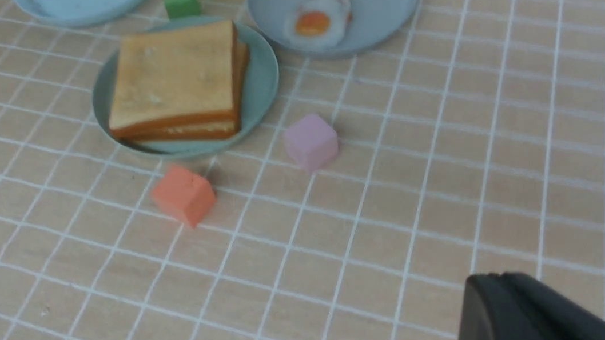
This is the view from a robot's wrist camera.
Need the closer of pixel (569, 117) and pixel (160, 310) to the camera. pixel (160, 310)
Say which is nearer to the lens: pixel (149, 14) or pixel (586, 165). pixel (586, 165)
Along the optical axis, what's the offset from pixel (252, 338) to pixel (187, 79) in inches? 3.8
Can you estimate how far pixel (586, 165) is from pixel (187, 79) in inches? 14.2
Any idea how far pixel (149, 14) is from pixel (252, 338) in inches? 16.0
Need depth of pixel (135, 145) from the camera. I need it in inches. 19.6
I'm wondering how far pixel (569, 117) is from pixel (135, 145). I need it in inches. 15.9
